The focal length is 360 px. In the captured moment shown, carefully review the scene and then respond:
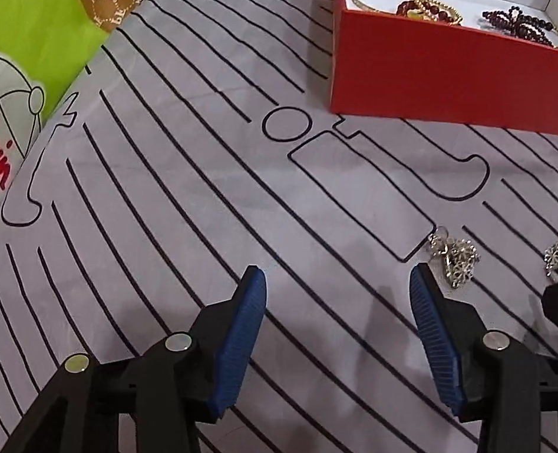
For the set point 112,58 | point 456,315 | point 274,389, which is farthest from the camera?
point 112,58

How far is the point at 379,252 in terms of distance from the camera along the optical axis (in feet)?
0.50

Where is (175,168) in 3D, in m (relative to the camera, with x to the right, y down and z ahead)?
(-0.052, -0.027, 0.173)

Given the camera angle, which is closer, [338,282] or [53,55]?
[338,282]

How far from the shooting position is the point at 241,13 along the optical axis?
0.23m

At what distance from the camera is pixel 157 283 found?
15.0 cm

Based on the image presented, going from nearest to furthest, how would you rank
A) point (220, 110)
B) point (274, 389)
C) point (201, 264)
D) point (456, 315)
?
1. point (456, 315)
2. point (274, 389)
3. point (201, 264)
4. point (220, 110)

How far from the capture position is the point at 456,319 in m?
0.08

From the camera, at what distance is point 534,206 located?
15.6cm

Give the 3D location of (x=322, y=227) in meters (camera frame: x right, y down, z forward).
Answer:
(0.019, 0.001, 0.159)

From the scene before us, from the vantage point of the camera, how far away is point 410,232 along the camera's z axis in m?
0.16

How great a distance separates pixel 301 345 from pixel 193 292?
4.9 cm

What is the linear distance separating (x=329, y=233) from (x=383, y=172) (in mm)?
43

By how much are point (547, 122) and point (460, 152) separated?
0.07 m

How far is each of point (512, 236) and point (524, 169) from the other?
1.76 inches

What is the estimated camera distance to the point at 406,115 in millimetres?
179

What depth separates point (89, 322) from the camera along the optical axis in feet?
0.47

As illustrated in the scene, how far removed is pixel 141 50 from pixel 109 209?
0.12 m

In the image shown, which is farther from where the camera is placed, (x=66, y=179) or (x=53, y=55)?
(x=53, y=55)

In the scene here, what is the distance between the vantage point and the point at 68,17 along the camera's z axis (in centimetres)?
22.2

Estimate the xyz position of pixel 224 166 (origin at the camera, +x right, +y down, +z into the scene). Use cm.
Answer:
(-2.7, -2.8, 17.3)

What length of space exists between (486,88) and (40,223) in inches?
9.57

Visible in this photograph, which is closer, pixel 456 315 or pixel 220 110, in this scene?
pixel 456 315
